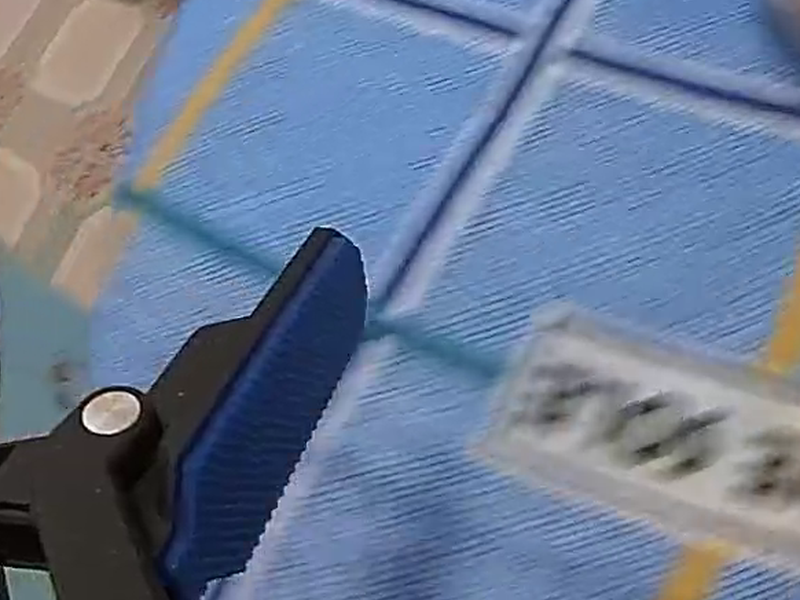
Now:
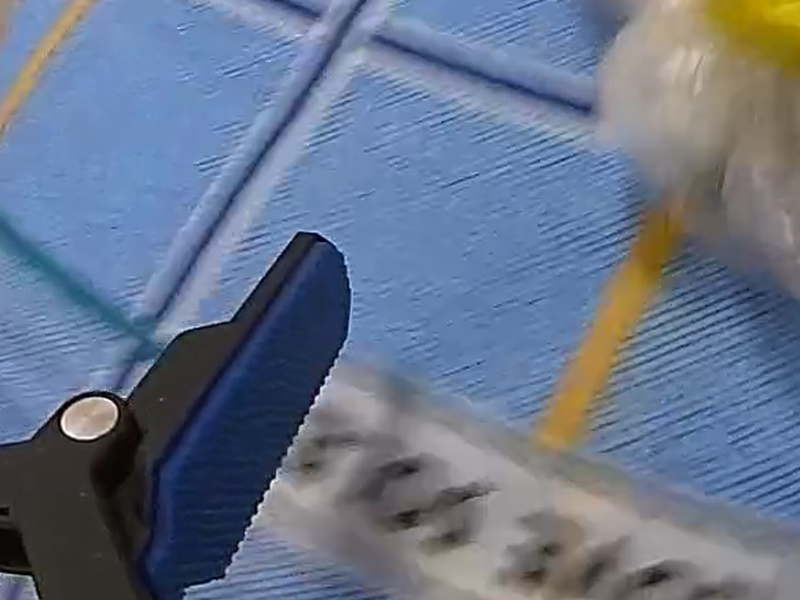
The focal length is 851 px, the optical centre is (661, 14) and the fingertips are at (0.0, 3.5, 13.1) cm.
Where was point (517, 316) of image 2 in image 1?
[733, 271]
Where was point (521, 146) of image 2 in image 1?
[719, 136]
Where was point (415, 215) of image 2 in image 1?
[631, 196]
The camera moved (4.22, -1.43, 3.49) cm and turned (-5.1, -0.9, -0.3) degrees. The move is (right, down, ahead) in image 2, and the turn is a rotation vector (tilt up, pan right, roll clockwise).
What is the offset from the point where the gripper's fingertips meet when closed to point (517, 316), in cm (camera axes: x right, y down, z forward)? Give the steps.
Same point in image 1: (733, 271)
Lens distortion: large, but it mostly cancels out here
Without the rotation = (733, 271) rotated by (5.1, 0.9, 0.3) degrees = (744, 191)
Parallax in x = 744 - 517 = 227 px
Pixels from centre = 744 - 661 = 83 px
Depth = (focal length × move right - pixels from centre × move ahead) / parallax = (851 × 4.22 - 83 × 3.49) / 227 = (3591.22 - 289.67) / 227 = 3301.55 / 227 = 14.5 cm
Right of the camera ≈ -2.6 cm
Down from the camera ≈ 5.4 cm
Offset = (right, down, depth) - fingertips = (-2.6, 5.4, 14.5) - (0.0, 3.5, 13.1) = (-2.6, 1.9, 1.4) cm
Would the fingertips close on that exact spot? no
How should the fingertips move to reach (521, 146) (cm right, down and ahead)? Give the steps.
Same point in image 1: (719, 136)
Lens distortion: small
Without the rotation = (719, 136) rotated by (5.1, 0.9, 0.3) degrees = (731, 60)
Parallax in x = 731 - 521 = 210 px
Pixels from centre = 731 - 661 = 70 px
Depth = (focal length × move right - pixels from centre × move ahead) / parallax = (851 × 4.22 - 70 × 3.49) / 210 = (3591.22 - 244.3) / 210 = 3346.92 / 210 = 15.9 cm
Right of the camera = (x - centre x) × depth / focal length = (521 - 661) × 15.9 / 851 = -2.6 cm
Down from the camera = (y - centre y) × depth / focal length = (146 - 14) × 15.9 / 851 = 2.5 cm
Offset = (right, down, depth) - fingertips = (-2.6, 2.5, 15.9) - (0.0, 3.5, 13.1) = (-2.6, -1.0, 2.8) cm
Would the fingertips close on that exact spot? no
